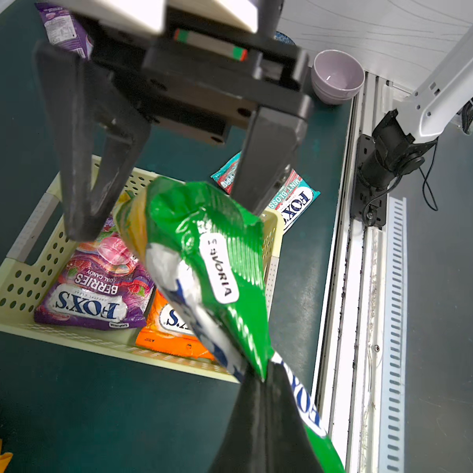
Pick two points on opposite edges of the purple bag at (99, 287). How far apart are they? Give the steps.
Real span ≈ 12.0 cm
Edges: (66, 265), (147, 319)
Span in the image = sqrt((147 - 66)^2 + (319 - 265)^2) = 97 px
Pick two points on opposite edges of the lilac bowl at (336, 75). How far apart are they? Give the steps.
Real span ≈ 12.2 cm
Edges: (337, 50), (337, 105)
Span in the image = 105 - 50 = 55 px
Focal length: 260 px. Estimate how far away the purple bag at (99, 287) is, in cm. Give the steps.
Distance = focal length * real span / span in the image = 260 * 12.0 / 97 = 32.2 cm
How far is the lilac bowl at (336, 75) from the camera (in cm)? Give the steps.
Distance = focal length * real span / span in the image = 260 * 12.2 / 55 = 57.7 cm
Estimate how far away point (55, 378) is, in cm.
31.8
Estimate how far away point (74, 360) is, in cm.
32.9
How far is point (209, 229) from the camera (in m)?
0.092
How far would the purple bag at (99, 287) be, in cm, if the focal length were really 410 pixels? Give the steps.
Distance = focal length * real span / span in the image = 410 * 12.0 / 97 = 50.7 cm
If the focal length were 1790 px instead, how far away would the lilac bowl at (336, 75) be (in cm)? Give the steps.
Distance = focal length * real span / span in the image = 1790 * 12.2 / 55 = 397.1 cm
